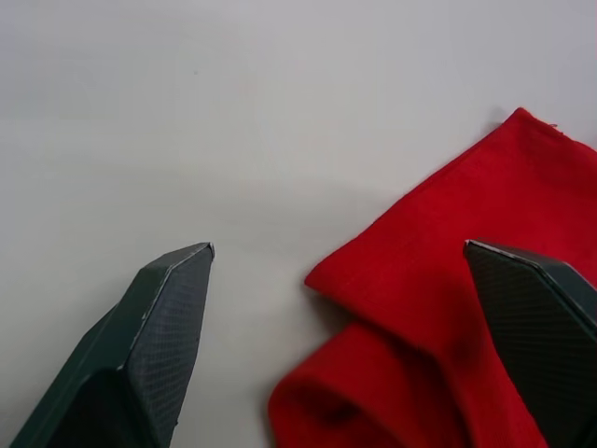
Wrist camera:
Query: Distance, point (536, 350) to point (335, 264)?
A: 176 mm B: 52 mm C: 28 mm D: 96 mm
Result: B: 52 mm
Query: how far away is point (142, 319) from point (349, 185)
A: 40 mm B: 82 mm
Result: B: 82 mm
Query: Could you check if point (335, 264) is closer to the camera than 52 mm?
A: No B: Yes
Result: A: No
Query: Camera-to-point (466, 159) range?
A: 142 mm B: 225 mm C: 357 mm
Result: A: 142 mm
